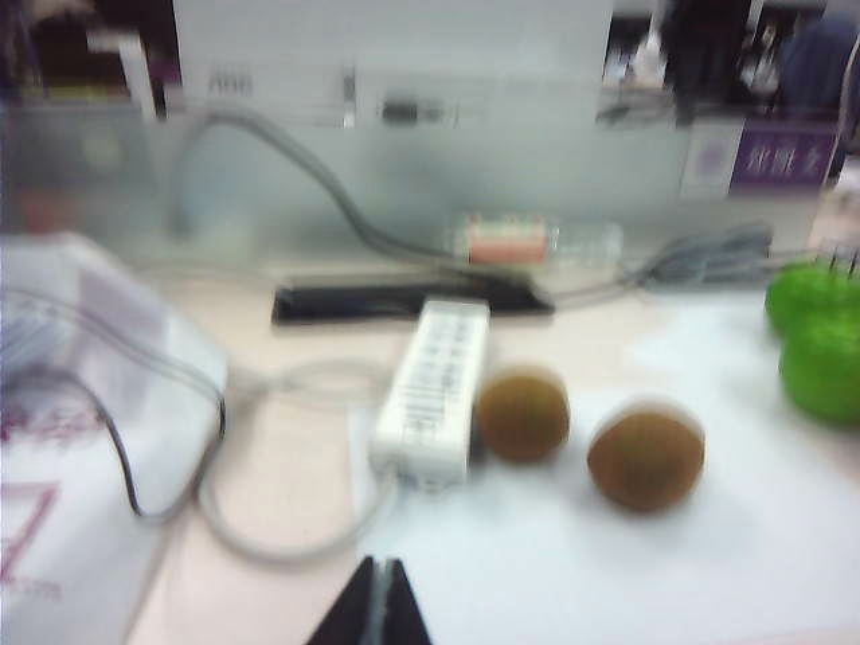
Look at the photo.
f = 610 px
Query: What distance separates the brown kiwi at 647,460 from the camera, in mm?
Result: 321 mm
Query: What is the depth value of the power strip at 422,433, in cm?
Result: 34.7 cm
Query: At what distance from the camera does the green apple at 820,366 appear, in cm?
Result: 40.4 cm
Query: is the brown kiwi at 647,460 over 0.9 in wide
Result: Yes
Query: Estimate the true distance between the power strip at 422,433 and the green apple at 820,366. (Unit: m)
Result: 0.269 m
